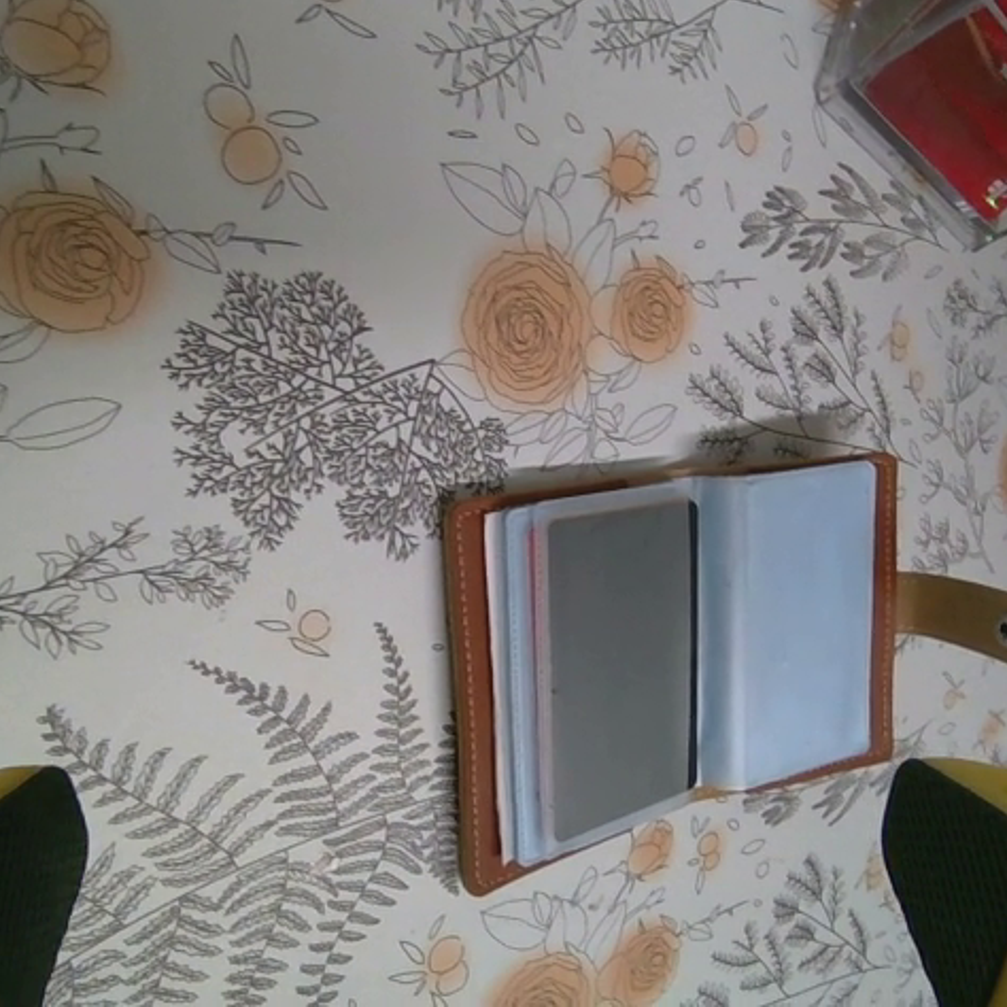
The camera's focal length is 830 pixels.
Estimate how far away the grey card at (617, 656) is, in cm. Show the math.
Actual size ≈ 8.5 cm
Edge pixels: (617, 513), (617, 818)
Apparent size = 818 − 513 = 305 px
Depth = focal length × actual size / apparent size = 830 × 8.5 / 305 = 23.1 cm
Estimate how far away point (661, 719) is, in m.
0.23
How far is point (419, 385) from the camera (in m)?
0.20
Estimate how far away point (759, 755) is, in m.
0.25
